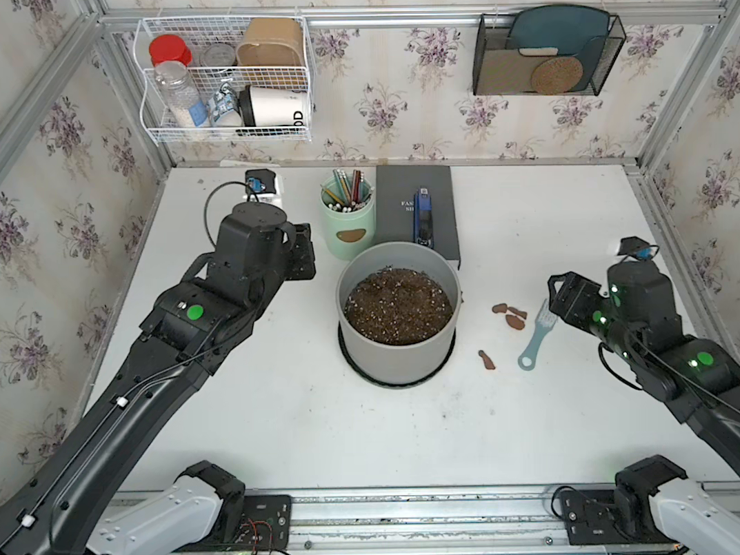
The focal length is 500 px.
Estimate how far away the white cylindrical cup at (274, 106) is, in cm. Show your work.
True size ≈ 13.7 cm
Edge pixels: (236, 106), (311, 106)
Size in the image = 311 - 236 = 75 px
Depth = focal length * true size / size in the image = 500 * 13.7 / 75 = 91.3 cm
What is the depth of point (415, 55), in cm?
106.6
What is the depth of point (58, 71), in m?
0.820
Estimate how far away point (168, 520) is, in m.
0.552
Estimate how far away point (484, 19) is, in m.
0.944
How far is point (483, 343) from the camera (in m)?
0.932
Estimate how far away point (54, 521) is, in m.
0.382
